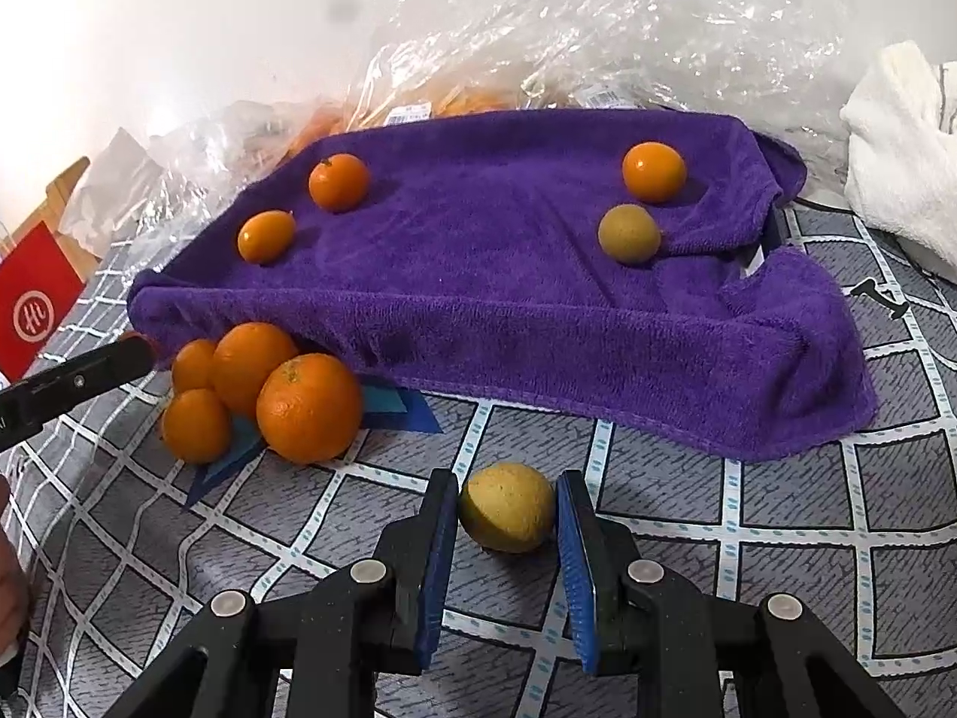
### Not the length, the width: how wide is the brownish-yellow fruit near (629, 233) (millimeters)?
About 27 millimeters.

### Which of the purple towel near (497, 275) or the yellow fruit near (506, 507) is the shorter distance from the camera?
The yellow fruit.

